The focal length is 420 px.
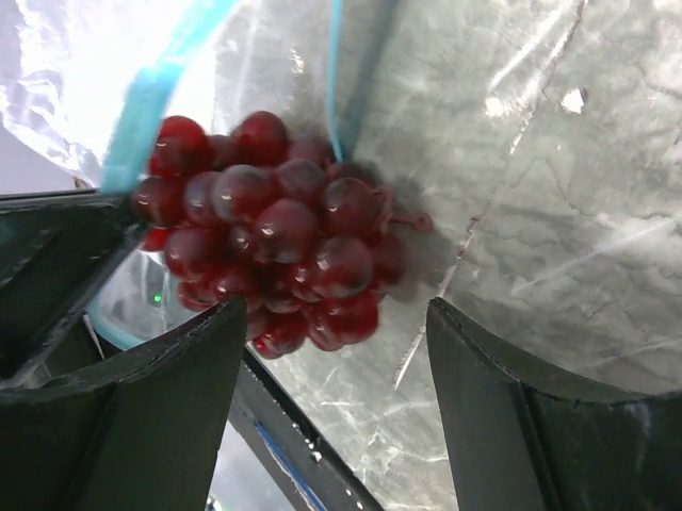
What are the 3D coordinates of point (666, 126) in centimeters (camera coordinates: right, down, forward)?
(7.0, -2.8, 9.1)

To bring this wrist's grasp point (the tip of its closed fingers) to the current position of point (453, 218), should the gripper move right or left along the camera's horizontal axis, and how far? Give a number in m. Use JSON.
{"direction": "right", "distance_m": 0.041}

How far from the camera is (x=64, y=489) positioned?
60mm

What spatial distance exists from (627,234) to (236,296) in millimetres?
116

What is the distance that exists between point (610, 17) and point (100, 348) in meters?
0.40

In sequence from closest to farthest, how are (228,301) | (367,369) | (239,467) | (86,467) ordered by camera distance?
(86,467) → (228,301) → (367,369) → (239,467)

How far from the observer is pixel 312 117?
0.578 feet

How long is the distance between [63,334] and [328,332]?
0.10m

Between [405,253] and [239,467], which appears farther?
[239,467]

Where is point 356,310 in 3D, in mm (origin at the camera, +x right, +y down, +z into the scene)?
(2, 20, 145)

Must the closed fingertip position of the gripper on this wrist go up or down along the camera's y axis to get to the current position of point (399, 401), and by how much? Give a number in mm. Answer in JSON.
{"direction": "down", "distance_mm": 55}

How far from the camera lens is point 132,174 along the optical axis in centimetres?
15.7

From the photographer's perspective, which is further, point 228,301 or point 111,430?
point 228,301

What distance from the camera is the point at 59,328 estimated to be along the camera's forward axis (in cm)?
14.9

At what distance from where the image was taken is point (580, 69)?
0.10 metres

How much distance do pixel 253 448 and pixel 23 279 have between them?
1.045ft

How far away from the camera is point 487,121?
0.12 metres

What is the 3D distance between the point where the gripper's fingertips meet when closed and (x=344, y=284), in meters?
0.02

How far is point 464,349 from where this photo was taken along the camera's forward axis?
0.10 m

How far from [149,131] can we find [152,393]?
0.325 feet

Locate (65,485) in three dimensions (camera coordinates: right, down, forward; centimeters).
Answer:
(-4.1, 3.4, 6.0)

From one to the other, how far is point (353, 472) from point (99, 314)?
18.9cm

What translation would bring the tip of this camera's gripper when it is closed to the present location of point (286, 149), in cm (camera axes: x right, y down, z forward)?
(-2.1, -6.1, 2.3)

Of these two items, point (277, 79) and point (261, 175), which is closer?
point (261, 175)

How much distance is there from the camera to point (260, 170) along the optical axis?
137 mm

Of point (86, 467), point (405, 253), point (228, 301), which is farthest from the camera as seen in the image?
point (405, 253)

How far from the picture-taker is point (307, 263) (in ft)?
0.44
